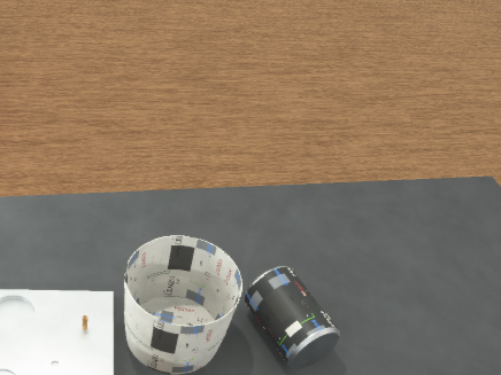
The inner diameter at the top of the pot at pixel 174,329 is 13.1 cm.
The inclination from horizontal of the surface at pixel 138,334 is 85 degrees.
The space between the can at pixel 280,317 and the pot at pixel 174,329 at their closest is 3.3 cm.
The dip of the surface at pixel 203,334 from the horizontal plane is 87 degrees.
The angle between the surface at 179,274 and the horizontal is 85 degrees.
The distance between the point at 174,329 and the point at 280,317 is 14.8 cm.
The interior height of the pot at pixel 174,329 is 10.4 cm.
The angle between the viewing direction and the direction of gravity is 50 degrees.
